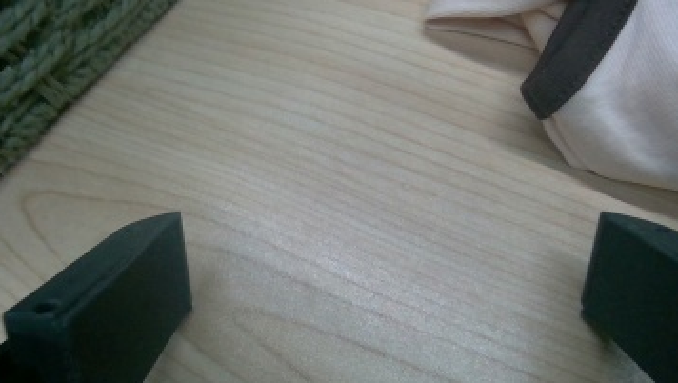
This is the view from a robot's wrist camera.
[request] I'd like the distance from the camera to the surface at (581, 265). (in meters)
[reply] 0.100 meters
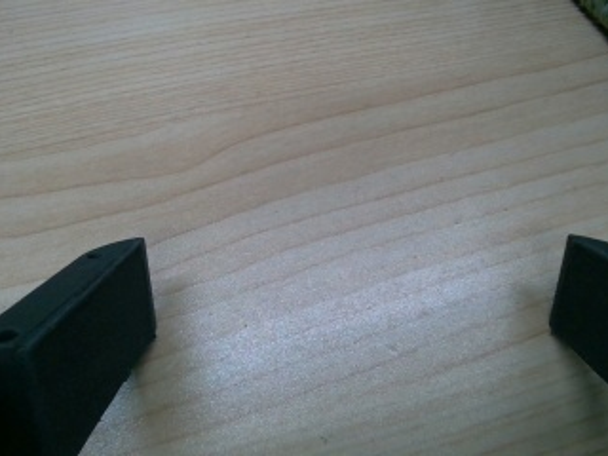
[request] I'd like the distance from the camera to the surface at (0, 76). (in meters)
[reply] 0.136 meters
